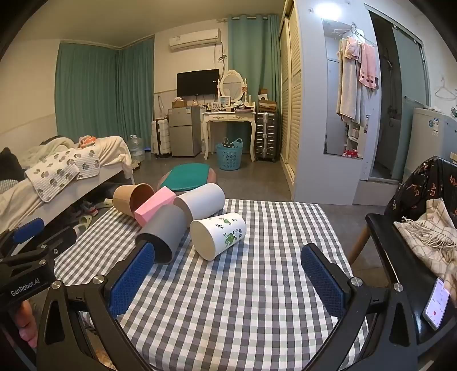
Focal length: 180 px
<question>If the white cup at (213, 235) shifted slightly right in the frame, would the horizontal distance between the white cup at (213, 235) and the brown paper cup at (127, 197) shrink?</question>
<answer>no</answer>
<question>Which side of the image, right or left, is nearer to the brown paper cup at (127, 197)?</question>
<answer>left</answer>
